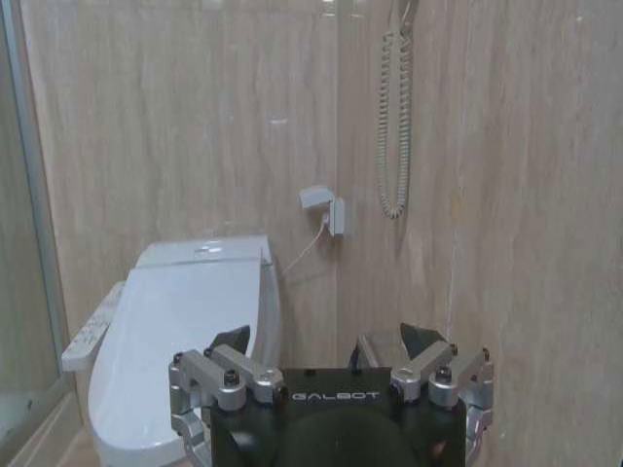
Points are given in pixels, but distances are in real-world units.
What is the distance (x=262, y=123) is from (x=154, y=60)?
16.21 inches

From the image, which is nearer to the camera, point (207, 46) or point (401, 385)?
point (401, 385)

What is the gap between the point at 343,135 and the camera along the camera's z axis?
112.6 cm

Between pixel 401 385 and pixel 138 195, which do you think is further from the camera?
pixel 138 195

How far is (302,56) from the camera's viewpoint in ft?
3.89

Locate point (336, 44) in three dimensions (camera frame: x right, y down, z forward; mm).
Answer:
(87, -559, 1204)

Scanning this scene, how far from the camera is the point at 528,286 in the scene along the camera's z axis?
34.4 centimetres

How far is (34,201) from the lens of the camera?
3.658 ft

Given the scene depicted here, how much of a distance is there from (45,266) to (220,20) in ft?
3.03

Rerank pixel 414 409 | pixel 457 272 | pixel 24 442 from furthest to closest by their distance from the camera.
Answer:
pixel 24 442
pixel 457 272
pixel 414 409

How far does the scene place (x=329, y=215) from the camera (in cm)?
116.8

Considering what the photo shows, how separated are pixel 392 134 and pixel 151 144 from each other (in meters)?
0.92

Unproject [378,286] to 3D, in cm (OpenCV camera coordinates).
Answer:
(16.2, 9.0, 79.6)

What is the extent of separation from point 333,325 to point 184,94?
88.4 cm

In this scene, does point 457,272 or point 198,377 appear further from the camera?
point 457,272

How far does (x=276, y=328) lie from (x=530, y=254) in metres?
0.79

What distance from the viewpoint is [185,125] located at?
1.16 metres

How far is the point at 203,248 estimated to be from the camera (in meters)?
1.00

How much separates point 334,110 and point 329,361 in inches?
30.50

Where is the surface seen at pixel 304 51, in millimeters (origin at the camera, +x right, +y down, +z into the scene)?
(-36, -531, 1186)

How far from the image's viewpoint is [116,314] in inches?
31.86

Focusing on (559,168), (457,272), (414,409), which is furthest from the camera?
(457,272)

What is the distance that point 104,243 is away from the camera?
1187mm
